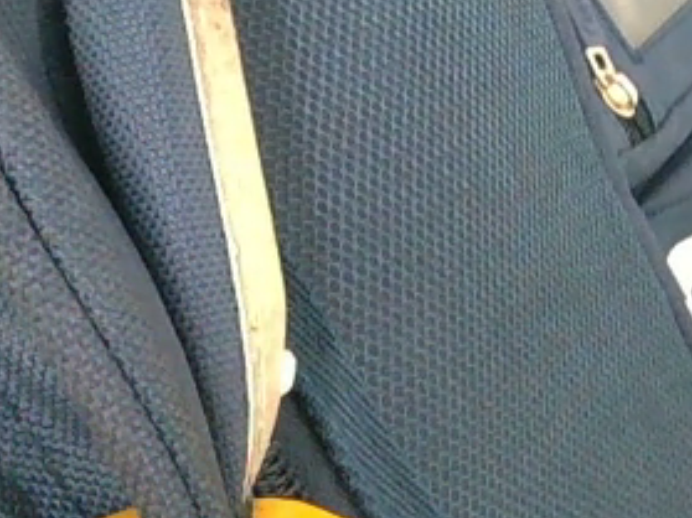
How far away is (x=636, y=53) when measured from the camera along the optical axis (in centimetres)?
27.5

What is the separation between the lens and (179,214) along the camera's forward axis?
9.7cm

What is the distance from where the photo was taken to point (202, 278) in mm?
95

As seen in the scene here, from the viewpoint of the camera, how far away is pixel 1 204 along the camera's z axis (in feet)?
0.259
